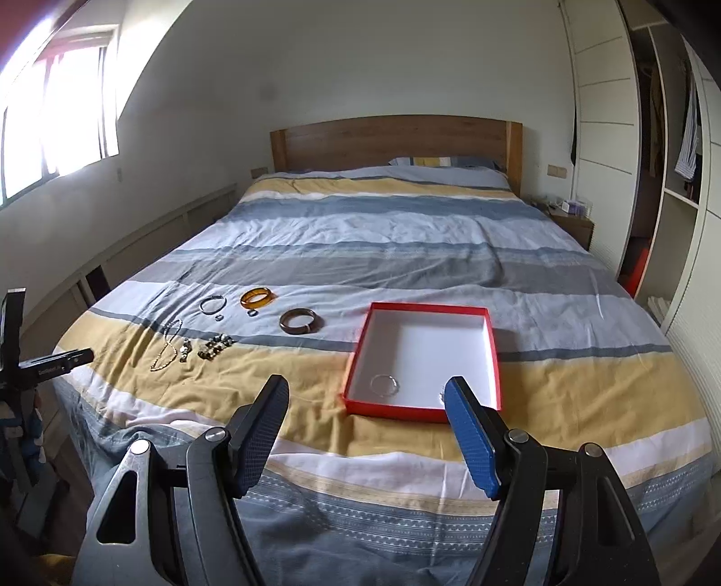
Camera distance of the spot at pixel column 468, row 348?
[A] 0.43 metres
[B] 1.55 metres
[C] 0.82 metres
Answer: [A] 0.43 metres
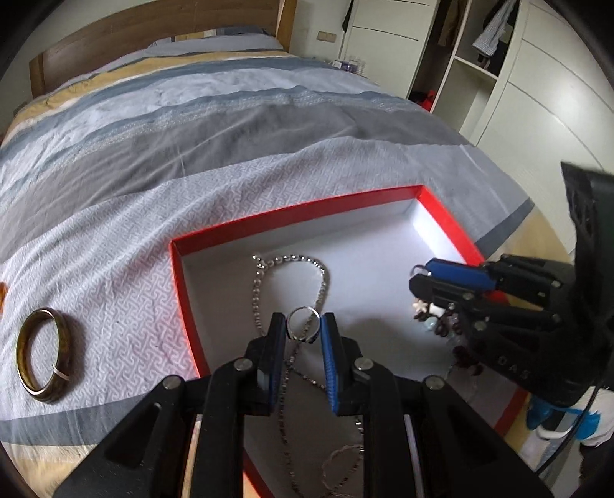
Camera distance of the spot at pixel column 345, row 304?
[A] 0.06 metres
[B] 0.10 metres
[C] 0.15 metres
Answer: [C] 0.15 metres
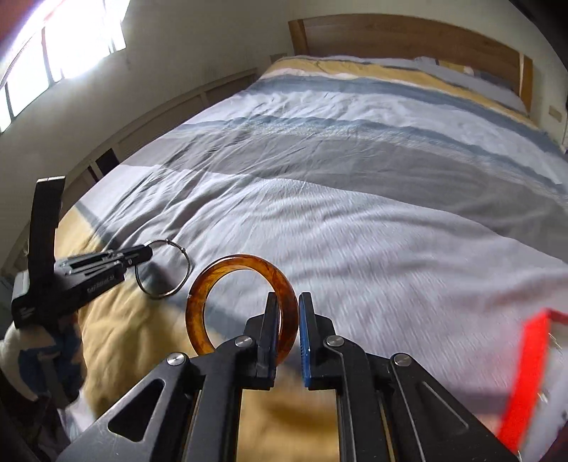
Camera distance of the spot at pixel column 157, row 283?
[A] 1.01 metres
[B] 0.46 metres
[C] 2.20 metres
[D] 0.21 metres
Answer: [D] 0.21 metres
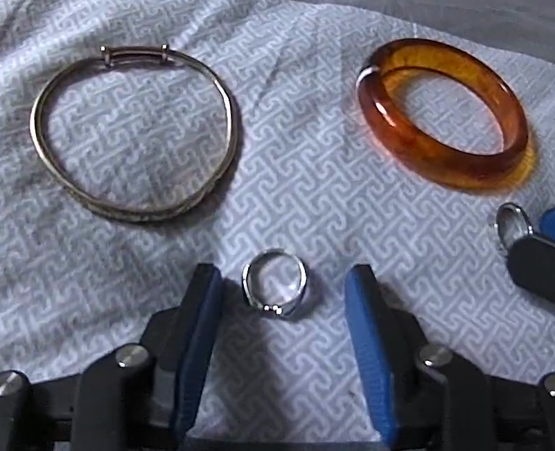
Camera distance of the spot at pixel column 339, row 96?
[A] 0.15 metres
[B] 0.08 metres
Answer: [A] 0.15 metres
